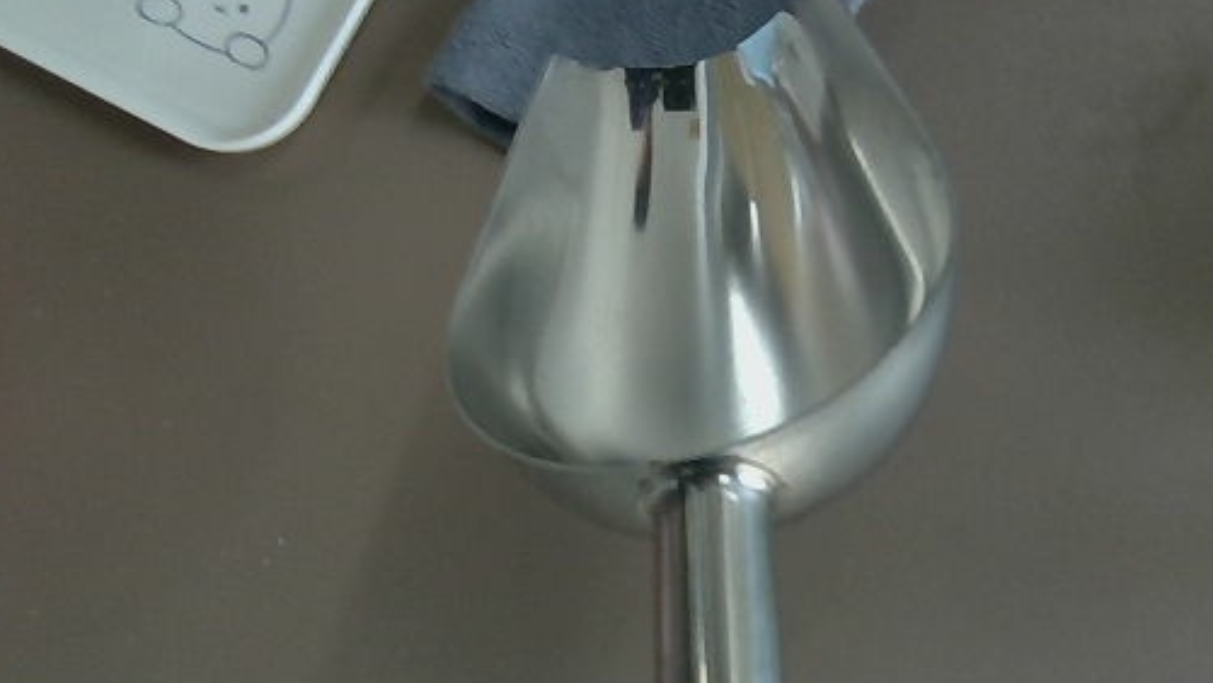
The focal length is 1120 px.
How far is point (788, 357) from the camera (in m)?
0.148
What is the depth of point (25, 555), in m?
0.416
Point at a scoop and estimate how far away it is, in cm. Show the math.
Position in the image: (700, 320)
Edge pixels: (452, 387), (845, 482)
Size in pixels = √((845 − 452)² + (482 − 387)²) = 404 px
Real size ≈ 5.7 cm
Distance from the camera = focal length × real size ÷ size in pixels = 1120 × 5.7 ÷ 404 = 15.8 cm
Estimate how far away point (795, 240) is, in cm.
15.7
